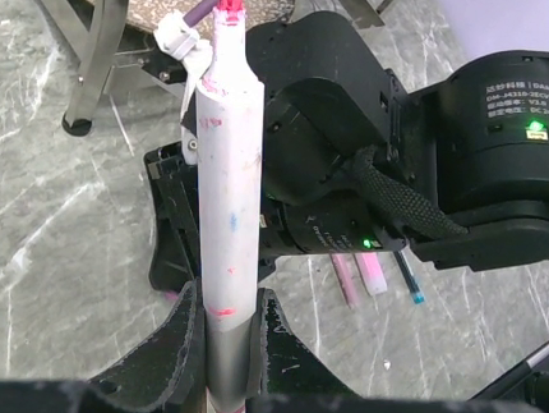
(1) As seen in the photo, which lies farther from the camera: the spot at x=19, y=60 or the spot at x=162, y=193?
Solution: the spot at x=19, y=60
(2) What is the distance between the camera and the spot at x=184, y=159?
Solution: around 11.2 inches
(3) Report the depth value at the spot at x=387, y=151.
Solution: around 7.6 inches
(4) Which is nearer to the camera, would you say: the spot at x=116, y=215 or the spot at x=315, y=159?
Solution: the spot at x=315, y=159
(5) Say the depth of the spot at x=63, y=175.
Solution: around 15.6 inches
